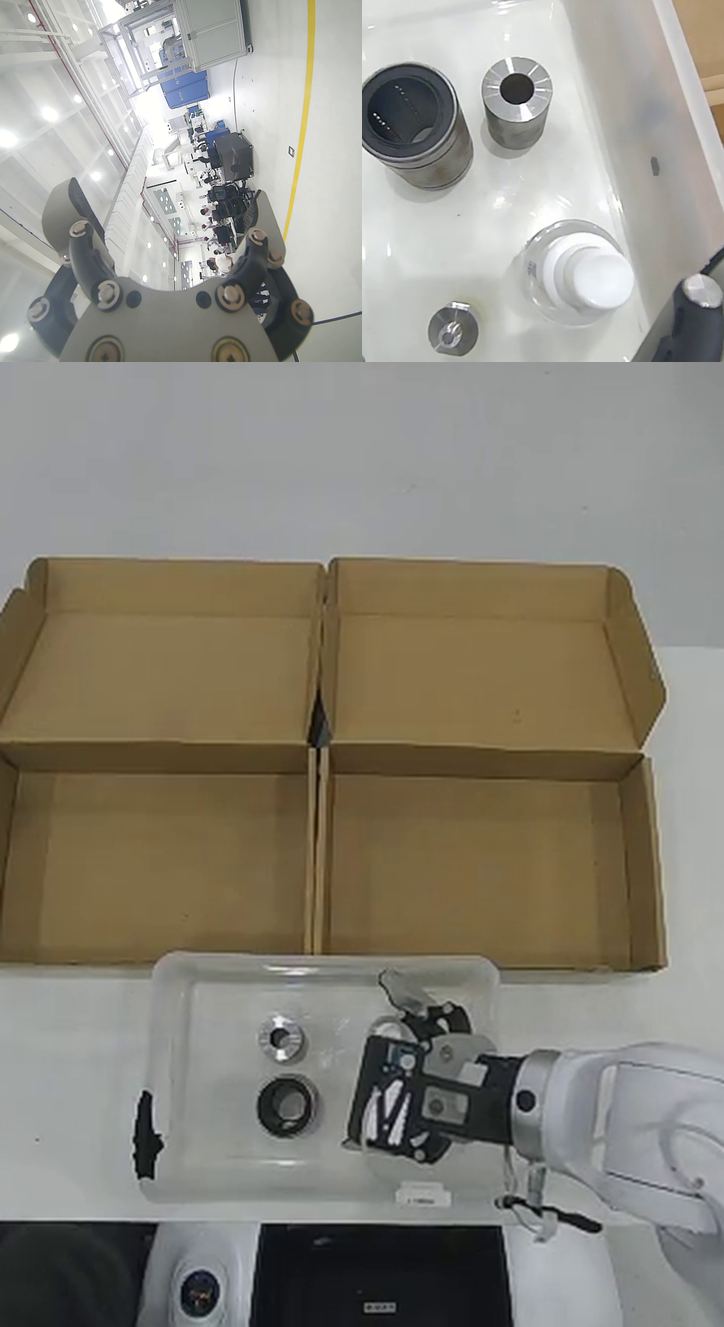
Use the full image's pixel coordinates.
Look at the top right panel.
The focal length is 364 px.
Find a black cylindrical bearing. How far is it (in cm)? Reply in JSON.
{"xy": [412, 125], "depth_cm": 22.2}
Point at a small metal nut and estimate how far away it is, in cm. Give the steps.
Location: (453, 332)
Edges: (453, 302), (453, 355)
Size in pixels = 355 - 302 = 53 px
Real size ≈ 2.5 cm
Depth = focal length * real size / size in pixels = 364 * 2.5 / 53 = 17.2 cm
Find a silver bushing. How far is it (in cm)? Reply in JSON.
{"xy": [517, 103], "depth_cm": 20.6}
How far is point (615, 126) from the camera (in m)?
0.227
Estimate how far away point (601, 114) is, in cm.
24.1
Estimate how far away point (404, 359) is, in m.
0.215
